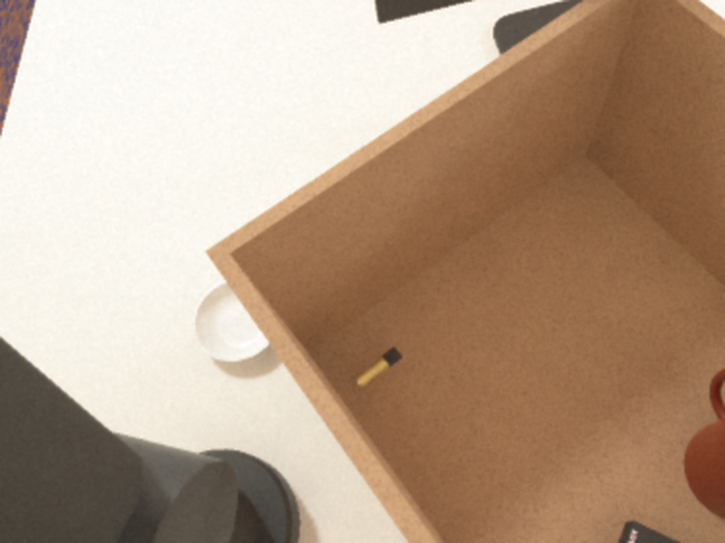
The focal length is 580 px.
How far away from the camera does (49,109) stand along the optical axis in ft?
2.620

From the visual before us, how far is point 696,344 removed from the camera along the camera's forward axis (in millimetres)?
533

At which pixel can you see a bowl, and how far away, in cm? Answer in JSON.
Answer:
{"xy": [225, 325], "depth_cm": 62.2}

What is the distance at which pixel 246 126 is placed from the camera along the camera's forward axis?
0.740m

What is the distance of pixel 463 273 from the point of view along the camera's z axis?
605 mm

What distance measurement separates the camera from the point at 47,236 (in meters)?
0.712

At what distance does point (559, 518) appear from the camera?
0.484 metres

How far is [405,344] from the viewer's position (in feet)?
1.903

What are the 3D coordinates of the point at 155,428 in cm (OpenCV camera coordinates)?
(-20.7, 16.0, 58.8)

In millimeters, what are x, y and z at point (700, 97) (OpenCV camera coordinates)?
(273, -138, 463)

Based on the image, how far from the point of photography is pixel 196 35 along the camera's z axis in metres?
0.818
